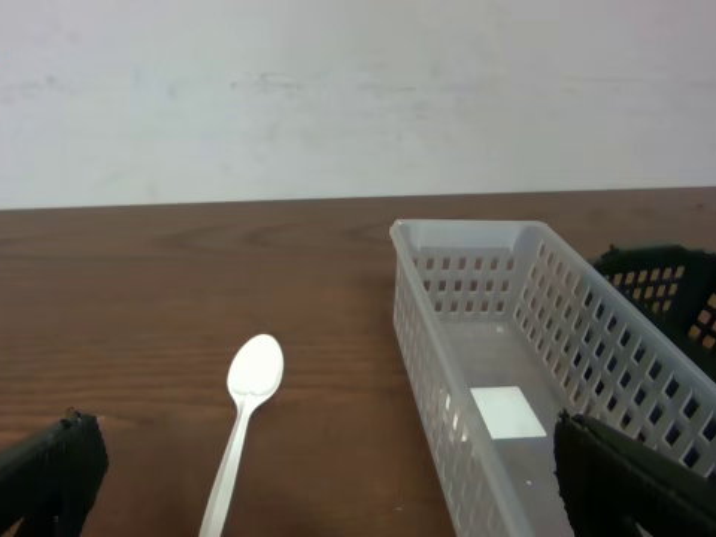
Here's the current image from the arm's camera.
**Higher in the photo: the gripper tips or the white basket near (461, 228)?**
The white basket near (461, 228) is higher in the photo.

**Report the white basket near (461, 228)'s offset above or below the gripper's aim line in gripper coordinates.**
For the arm to point straight at the white basket near (461, 228), its up/down shift in the tool frame is 64 mm down.

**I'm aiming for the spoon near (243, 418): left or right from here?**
The lateral correction needed for the spoon near (243, 418) is to the left.

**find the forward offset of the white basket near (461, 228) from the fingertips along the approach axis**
Counting only the direction the gripper points, the white basket near (461, 228) is ahead of the jaw tips by 279 mm.

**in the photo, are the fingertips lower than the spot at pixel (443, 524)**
No.

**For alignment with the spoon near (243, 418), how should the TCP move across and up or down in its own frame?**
The alignment correction needed for the spoon near (243, 418) in the gripper frame is 52 mm left and 153 mm down.

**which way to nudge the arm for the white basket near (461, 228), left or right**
Aligning the TCP with the white basket near (461, 228) requires a shift to the right.

